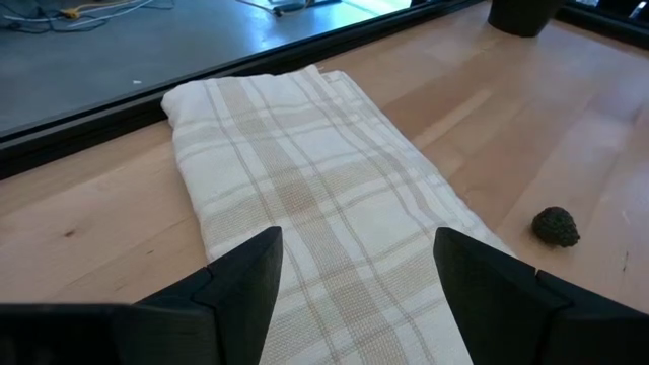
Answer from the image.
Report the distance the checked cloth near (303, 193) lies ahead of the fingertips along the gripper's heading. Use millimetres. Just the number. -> 115
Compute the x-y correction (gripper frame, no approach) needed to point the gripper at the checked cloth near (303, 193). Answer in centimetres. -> left: 2.7, down: 2.7
